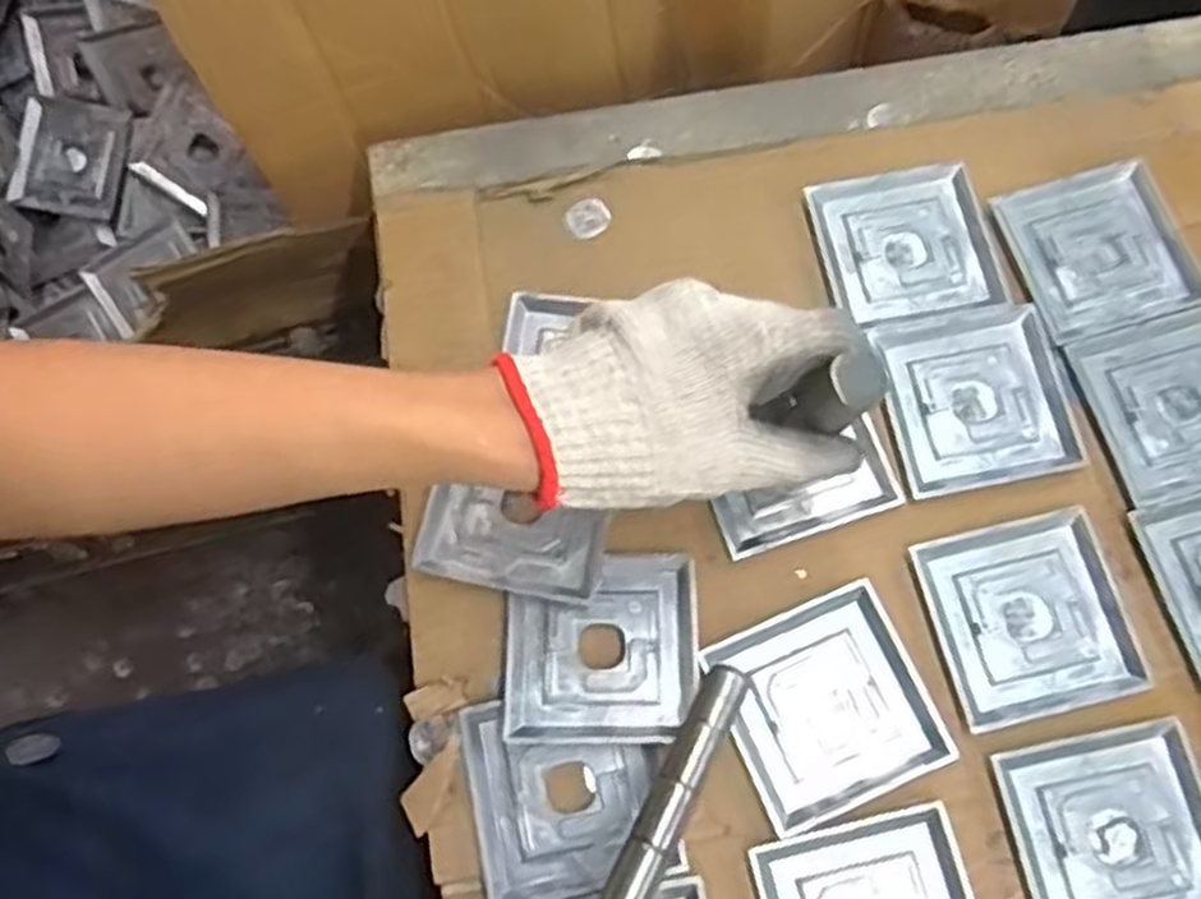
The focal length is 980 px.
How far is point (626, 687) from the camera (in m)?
0.46
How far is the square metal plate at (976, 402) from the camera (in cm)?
50.7
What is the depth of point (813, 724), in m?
0.46
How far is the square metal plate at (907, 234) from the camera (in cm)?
53.1
